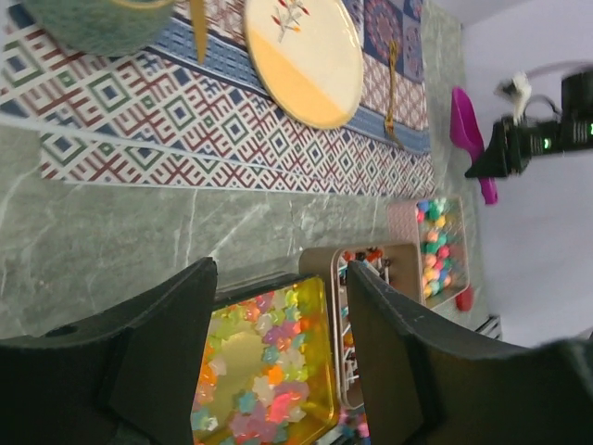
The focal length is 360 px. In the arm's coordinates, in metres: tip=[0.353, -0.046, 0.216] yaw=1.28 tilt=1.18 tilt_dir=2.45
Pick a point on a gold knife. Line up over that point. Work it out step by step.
Gold knife: at (200, 18)
Spot straight below the gripper: (120, 268)
Error right in the image: about 0.052 m
Error up in the image: about 0.248 m
Image right, in the arm's axes = (cos(yaw), sin(yaw)) = (cos(1.28), sin(1.28)) = (0.287, 0.958)
Image up, in the arm's axes = (-sin(yaw), cos(yaw)) = (-0.958, 0.287)
Move = error right * image right + error up * image up = 0.052 * (0.287, 0.958) + 0.248 * (-0.958, 0.287) = (-0.223, 0.121) m
Target = tip + move = (0.353, -0.046) + (-0.223, 0.121) = (0.130, 0.075) m
Length of the move = sqrt((-0.223)^2 + 0.121^2) = 0.254 m
Lined up already (within 0.02 m)? 0.254 >= 0.02, so no
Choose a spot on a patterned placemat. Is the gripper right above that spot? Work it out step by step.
Patterned placemat: at (208, 118)
Spot straight below the gripper: (120, 268)
Error right in the image: about 0.071 m
Error up in the image: about 0.151 m
Image right, in the arm's axes = (cos(yaw), sin(yaw)) = (cos(1.28), sin(1.28)) = (0.287, 0.958)
Image up, in the arm's axes = (-sin(yaw), cos(yaw)) = (-0.958, 0.287)
Move = error right * image right + error up * image up = 0.071 * (0.287, 0.958) + 0.151 * (-0.958, 0.287) = (-0.124, 0.111) m
Target = tip + move = (0.353, -0.046) + (-0.124, 0.111) = (0.229, 0.065) m
Length of the move = sqrt((-0.124)^2 + 0.111^2) = 0.166 m
Lined up (within 0.02 m)? 0.166 >= 0.02, so no
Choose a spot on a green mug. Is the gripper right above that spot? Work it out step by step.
Green mug: at (112, 28)
Spot straight below the gripper: (120, 268)
Error right in the image: about -0.040 m
Error up in the image: about 0.160 m
Image right, in the arm's axes = (cos(yaw), sin(yaw)) = (cos(1.28), sin(1.28)) = (0.287, 0.958)
Image up, in the arm's axes = (-sin(yaw), cos(yaw)) = (-0.958, 0.287)
Move = error right * image right + error up * image up = -0.040 * (0.287, 0.958) + 0.160 * (-0.958, 0.287) = (-0.165, 0.008) m
Target = tip + move = (0.353, -0.046) + (-0.165, 0.008) = (0.188, -0.038) m
Length of the move = sqrt((-0.165)^2 + 0.008^2) = 0.165 m
Lined up (within 0.02 m)? 0.165 >= 0.02, so no
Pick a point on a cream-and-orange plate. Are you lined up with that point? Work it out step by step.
Cream-and-orange plate: at (303, 45)
Spot straight below the gripper: (120, 268)
Error right in the image: about 0.189 m
Error up in the image: about 0.279 m
Image right, in the arm's axes = (cos(yaw), sin(yaw)) = (cos(1.28), sin(1.28)) = (0.287, 0.958)
Image up, in the arm's axes = (-sin(yaw), cos(yaw)) = (-0.958, 0.287)
Move = error right * image right + error up * image up = 0.189 * (0.287, 0.958) + 0.279 * (-0.958, 0.287) = (-0.213, 0.261) m
Target = tip + move = (0.353, -0.046) + (-0.213, 0.261) = (0.140, 0.215) m
Length of the move = sqrt((-0.213)^2 + 0.261^2) = 0.337 m
Lined up (within 0.02 m)? 0.337 >= 0.02, so no
